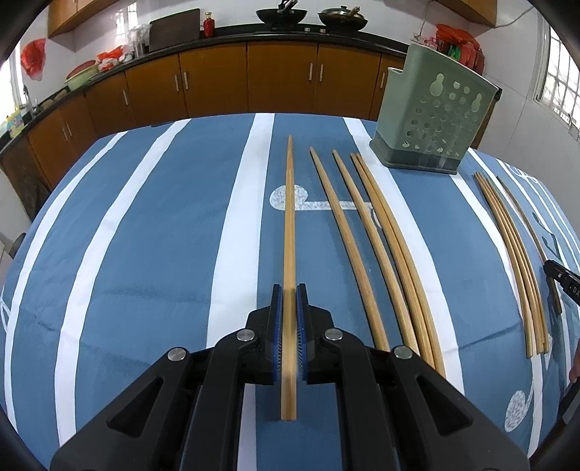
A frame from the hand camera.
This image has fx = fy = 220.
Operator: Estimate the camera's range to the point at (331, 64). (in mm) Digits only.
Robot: 978
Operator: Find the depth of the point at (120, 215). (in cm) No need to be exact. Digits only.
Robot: 17
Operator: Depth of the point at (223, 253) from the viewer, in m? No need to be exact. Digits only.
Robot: 0.15
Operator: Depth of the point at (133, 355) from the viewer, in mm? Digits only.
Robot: 97
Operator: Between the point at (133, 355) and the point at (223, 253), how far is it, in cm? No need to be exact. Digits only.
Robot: 9
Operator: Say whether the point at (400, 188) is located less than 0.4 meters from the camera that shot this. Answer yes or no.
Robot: yes
